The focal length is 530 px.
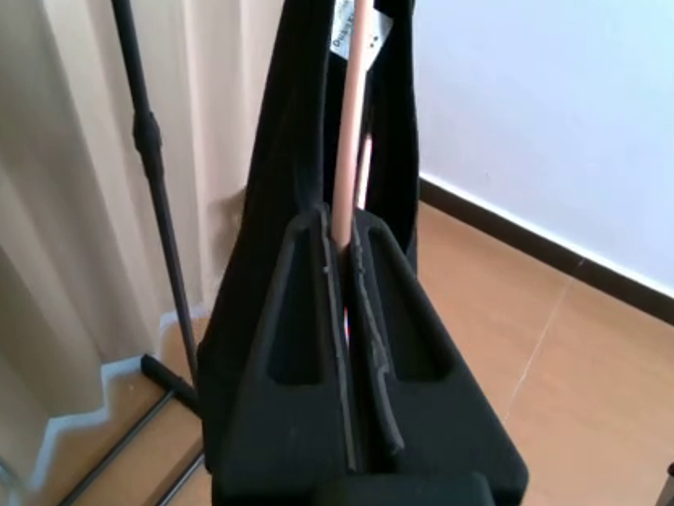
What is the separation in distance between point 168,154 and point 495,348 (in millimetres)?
976

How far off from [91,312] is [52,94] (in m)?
0.548

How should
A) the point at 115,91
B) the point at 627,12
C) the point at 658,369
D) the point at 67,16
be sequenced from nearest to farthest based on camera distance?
the point at 67,16
the point at 115,91
the point at 627,12
the point at 658,369

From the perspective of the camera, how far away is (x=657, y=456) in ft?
4.178

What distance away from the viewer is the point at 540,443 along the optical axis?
4.179 ft

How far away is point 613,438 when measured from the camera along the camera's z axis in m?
1.295

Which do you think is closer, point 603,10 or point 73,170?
point 73,170

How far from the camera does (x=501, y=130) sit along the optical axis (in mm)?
1495

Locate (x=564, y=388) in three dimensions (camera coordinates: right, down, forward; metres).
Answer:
(0.576, 0.344, 1.376)

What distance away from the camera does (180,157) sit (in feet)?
3.351

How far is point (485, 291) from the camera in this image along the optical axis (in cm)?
157.2

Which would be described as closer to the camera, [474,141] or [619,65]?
[619,65]

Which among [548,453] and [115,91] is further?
[548,453]

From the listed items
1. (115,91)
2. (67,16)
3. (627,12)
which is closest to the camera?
(67,16)

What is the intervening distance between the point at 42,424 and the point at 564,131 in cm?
144.9

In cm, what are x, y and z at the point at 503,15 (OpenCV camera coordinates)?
(40.8, -58.4, 131.4)

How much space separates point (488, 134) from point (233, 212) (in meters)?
0.755

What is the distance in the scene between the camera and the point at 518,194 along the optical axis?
1.580 meters

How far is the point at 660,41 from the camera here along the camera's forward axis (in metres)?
1.150

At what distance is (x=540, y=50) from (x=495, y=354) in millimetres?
774

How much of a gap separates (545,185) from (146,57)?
1.124 m

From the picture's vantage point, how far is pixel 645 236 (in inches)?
56.22

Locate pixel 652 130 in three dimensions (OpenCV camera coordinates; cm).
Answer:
(72.9, -28.6, 126.5)
